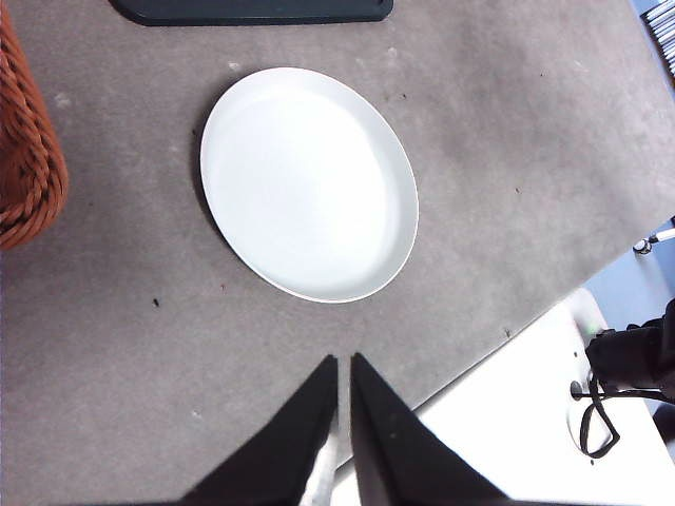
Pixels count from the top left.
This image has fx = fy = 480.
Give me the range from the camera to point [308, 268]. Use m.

It's 0.354m away.

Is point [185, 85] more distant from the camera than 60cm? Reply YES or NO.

NO

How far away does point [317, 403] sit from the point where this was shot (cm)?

9.5cm.

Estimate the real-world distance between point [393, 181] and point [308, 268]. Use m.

The distance is about 0.118m.

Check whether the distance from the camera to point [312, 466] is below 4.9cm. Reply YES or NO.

NO

